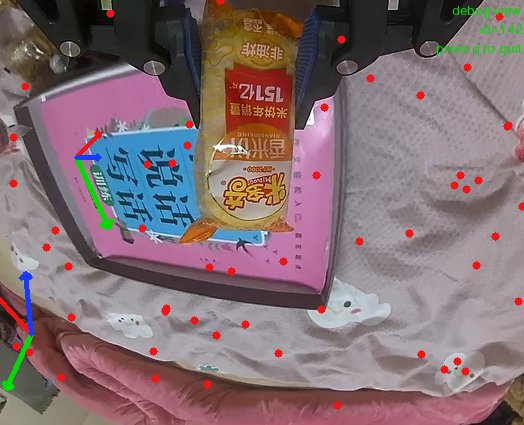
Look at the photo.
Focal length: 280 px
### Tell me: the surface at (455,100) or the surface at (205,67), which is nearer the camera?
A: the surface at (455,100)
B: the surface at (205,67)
B

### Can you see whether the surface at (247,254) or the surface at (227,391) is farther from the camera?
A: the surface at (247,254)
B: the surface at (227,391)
B

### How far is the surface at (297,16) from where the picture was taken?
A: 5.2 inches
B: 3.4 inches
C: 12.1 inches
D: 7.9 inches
A

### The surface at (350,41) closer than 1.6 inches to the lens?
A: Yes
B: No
B

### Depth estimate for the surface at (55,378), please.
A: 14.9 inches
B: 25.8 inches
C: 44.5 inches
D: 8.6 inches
B

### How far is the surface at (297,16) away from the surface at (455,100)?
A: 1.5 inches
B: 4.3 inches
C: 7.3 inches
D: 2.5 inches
B

